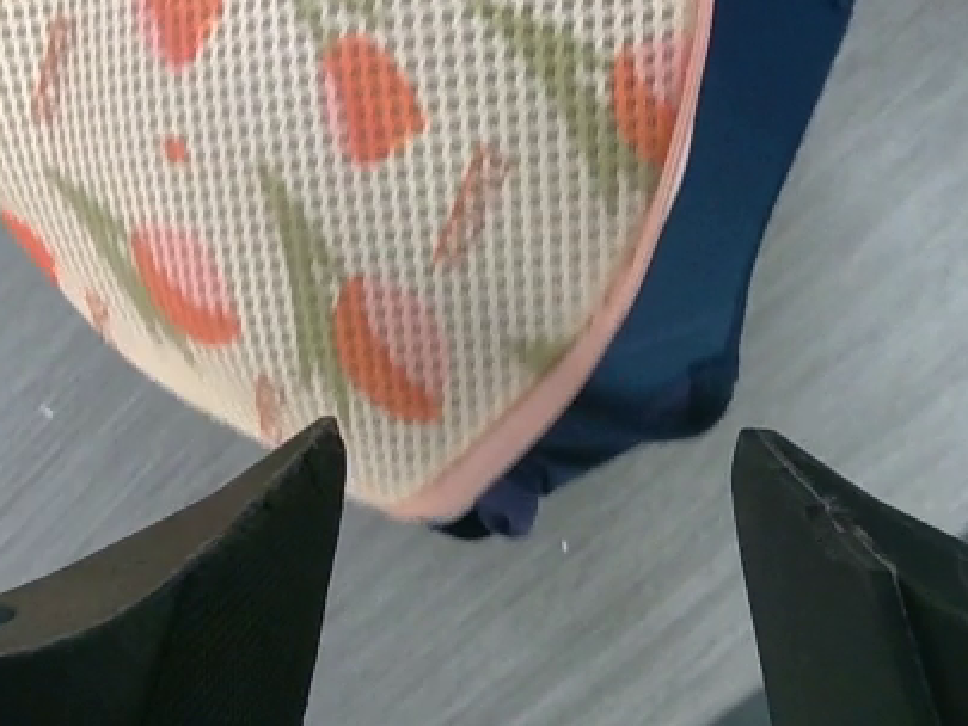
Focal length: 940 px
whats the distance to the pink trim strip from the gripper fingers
0.9 in.

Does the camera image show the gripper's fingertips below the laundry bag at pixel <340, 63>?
Yes.

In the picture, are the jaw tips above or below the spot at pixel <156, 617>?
Above.

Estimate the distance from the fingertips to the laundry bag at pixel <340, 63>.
3.0 in.

